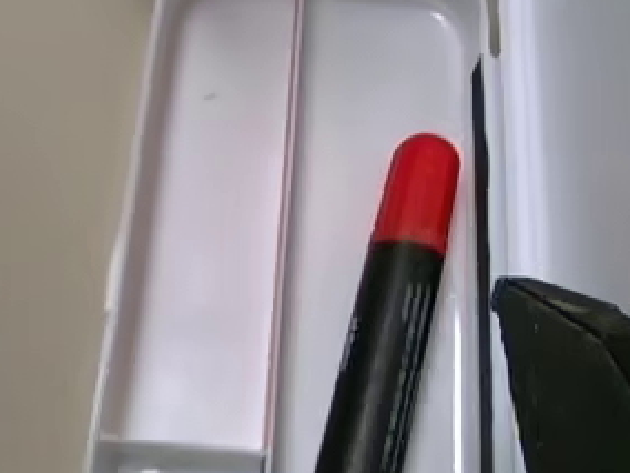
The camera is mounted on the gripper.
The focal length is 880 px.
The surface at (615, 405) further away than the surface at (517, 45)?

no

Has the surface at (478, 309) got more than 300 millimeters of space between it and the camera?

no

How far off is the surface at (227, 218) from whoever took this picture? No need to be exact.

about 215 millimeters

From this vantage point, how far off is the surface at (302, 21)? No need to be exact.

about 240 millimeters

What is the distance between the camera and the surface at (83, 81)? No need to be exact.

about 228 millimeters

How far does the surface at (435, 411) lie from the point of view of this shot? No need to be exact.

about 199 millimeters

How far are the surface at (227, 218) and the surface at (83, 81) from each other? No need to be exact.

about 56 millimeters

